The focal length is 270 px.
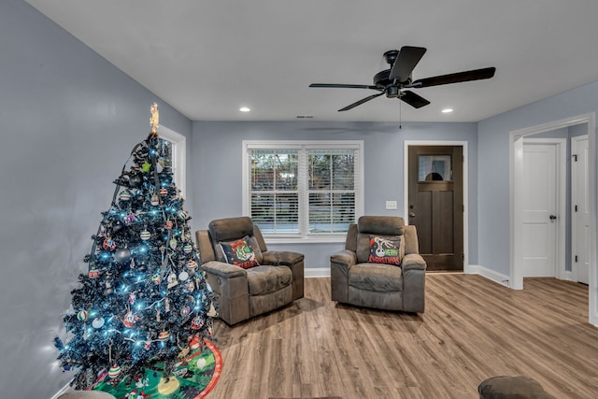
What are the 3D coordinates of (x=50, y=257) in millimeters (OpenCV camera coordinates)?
(-1636, 382, 1784)

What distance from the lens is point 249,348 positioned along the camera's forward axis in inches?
101

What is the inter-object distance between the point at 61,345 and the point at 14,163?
3.65ft

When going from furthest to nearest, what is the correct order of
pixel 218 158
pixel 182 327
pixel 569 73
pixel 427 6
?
pixel 218 158 > pixel 569 73 > pixel 182 327 > pixel 427 6

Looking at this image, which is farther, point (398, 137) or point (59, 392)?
point (398, 137)

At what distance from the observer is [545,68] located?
2.59 meters

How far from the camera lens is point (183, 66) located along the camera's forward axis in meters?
2.49

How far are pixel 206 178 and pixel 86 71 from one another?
246cm

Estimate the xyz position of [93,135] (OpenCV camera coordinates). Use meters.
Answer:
(-1.67, -0.53, 2.21)

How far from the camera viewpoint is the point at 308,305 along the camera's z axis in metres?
3.50

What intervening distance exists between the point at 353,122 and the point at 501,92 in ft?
6.64

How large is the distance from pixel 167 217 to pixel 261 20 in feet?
4.96

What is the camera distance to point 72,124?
6.48ft

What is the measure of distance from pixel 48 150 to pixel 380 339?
10.3 ft

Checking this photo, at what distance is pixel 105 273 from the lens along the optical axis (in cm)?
177

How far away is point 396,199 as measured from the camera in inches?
183

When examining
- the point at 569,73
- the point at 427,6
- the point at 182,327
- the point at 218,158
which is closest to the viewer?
the point at 427,6

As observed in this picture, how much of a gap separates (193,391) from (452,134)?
5.03m

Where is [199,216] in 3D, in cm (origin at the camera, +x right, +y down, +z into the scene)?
(-166, 28, 450)

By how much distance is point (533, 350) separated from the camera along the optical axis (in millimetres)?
2465

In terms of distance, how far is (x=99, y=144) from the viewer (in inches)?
89.7

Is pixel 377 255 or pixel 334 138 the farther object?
pixel 334 138

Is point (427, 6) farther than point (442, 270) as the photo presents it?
No
